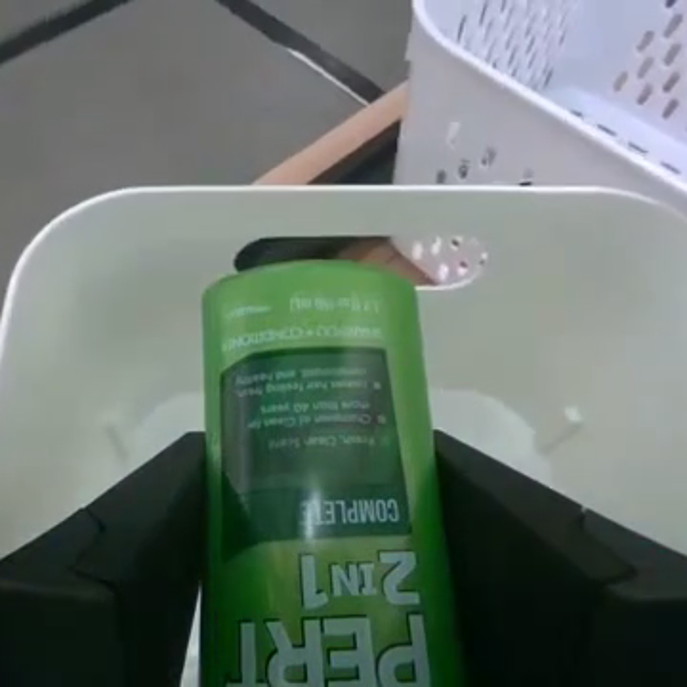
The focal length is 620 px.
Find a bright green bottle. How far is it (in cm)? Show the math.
Location: (315, 476)
Edges: (207, 474), (436, 474)
Span in the image = 436 − 207 = 229 px
True span ≈ 3.3 cm
Depth = focal length × true span / span in the image = 620 × 3.3 / 229 = 8.9 cm
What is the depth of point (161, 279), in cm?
14.1
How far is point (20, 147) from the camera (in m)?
1.332
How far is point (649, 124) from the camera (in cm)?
24.3
